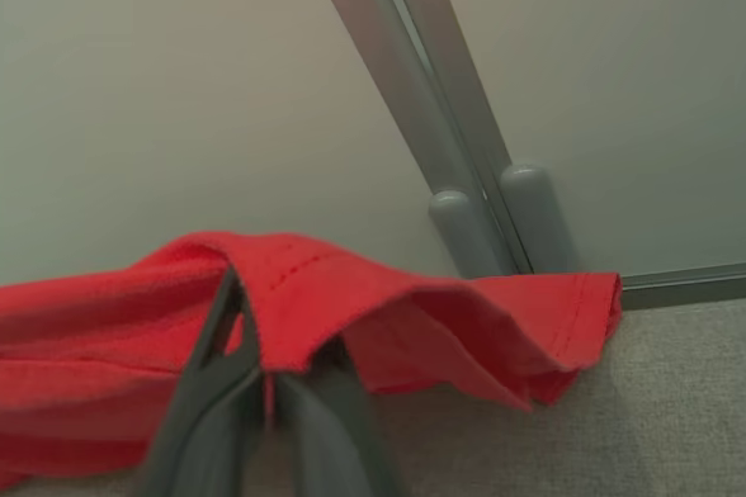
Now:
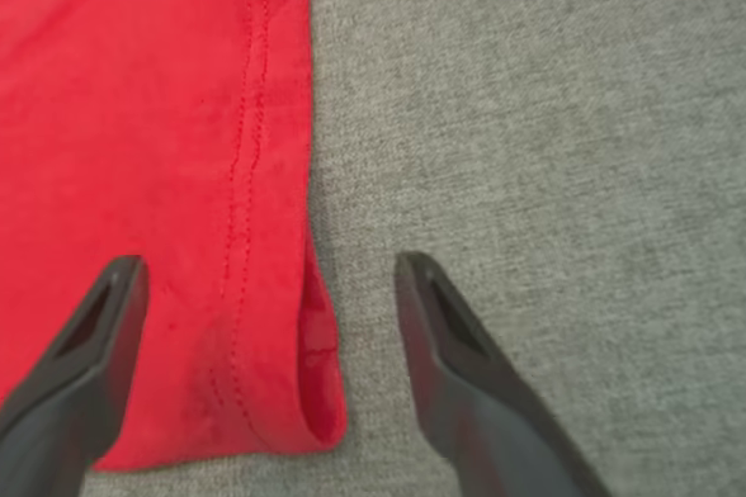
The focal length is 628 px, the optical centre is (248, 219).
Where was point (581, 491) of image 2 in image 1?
on the gripper
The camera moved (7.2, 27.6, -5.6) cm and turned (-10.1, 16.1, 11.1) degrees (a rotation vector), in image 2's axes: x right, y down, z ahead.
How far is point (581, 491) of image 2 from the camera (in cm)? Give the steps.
In image 1: it moves with the camera, so can't triangulate
Depth by eye ≈ 6.4 cm
